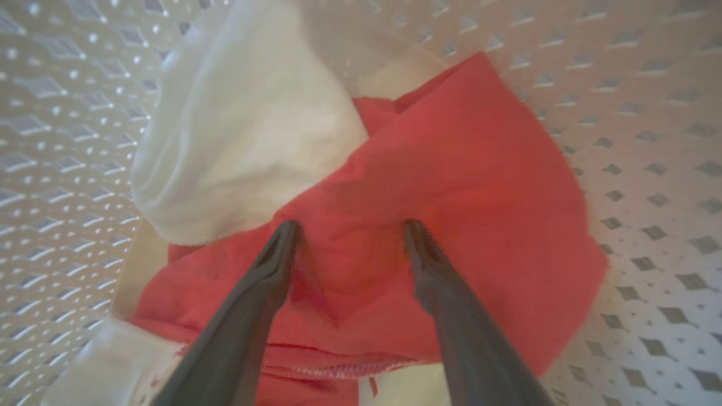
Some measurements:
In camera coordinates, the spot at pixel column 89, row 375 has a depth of 13 cm.
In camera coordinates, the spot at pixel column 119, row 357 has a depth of 14 cm.
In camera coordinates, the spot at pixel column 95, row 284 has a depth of 13 cm.
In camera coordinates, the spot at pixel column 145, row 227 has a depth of 13 cm.
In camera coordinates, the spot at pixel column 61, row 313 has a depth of 12 cm.
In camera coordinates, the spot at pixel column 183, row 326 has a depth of 13 cm.
